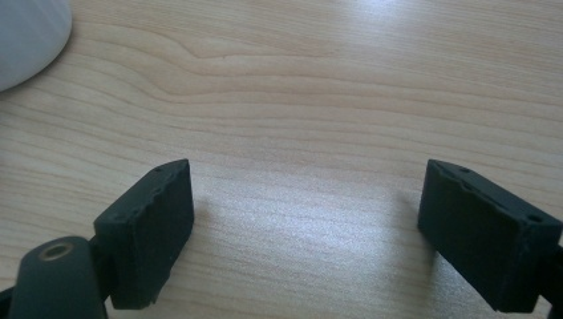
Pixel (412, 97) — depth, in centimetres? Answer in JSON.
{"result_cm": 13.2}

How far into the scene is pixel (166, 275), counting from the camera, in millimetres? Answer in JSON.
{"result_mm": 74}

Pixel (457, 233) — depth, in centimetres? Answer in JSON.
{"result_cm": 7.6}

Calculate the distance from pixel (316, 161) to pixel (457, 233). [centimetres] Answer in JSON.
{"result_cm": 5.5}

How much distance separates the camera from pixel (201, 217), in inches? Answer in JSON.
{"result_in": 4.2}

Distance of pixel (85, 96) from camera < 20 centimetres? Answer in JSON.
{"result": true}

